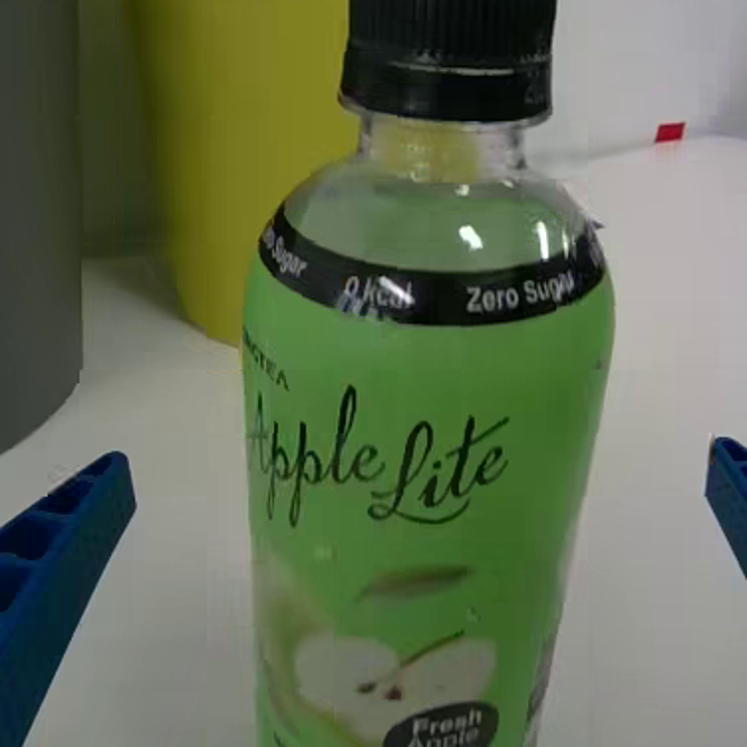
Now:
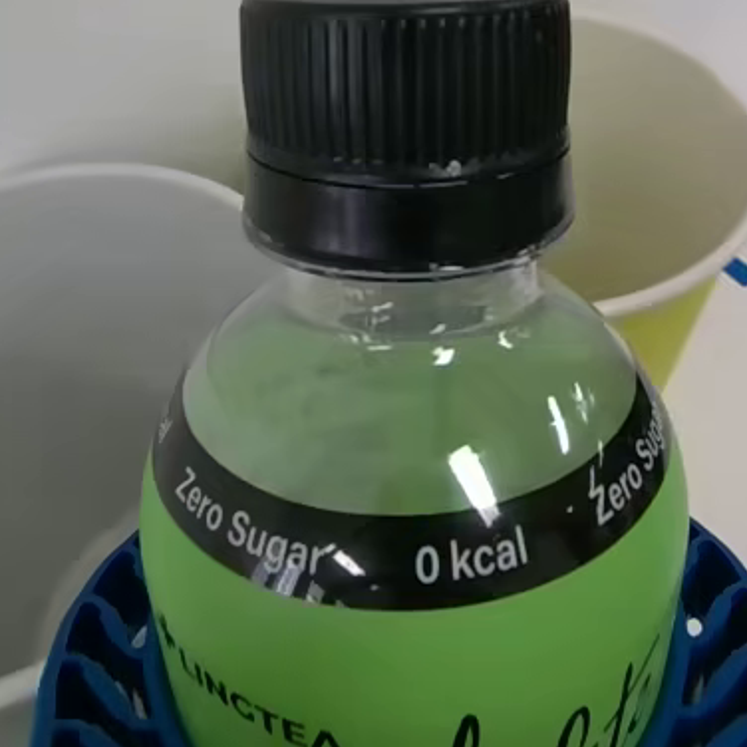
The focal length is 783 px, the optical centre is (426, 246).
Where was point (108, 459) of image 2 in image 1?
out of view
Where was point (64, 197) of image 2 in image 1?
out of view
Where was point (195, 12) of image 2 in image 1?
out of view
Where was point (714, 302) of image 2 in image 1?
hidden
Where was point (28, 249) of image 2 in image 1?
out of view
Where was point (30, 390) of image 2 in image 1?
out of view
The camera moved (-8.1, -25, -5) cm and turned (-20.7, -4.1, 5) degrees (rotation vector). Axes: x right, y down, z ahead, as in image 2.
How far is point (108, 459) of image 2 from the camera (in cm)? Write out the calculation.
Match in image 1: out of view, so can't triangulate
Depth by eye ≈ 37.4 cm
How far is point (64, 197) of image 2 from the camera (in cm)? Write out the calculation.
Match in image 1: out of view, so can't triangulate
Depth by eye ≈ 30.3 cm
